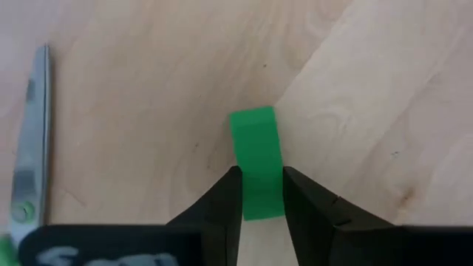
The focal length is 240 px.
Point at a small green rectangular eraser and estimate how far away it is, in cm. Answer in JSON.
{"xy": [257, 162], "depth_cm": 10.2}
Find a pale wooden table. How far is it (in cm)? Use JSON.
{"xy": [133, 88], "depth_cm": 11.5}
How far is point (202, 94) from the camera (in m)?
0.112
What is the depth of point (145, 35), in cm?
11.2
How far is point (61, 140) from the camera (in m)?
0.119
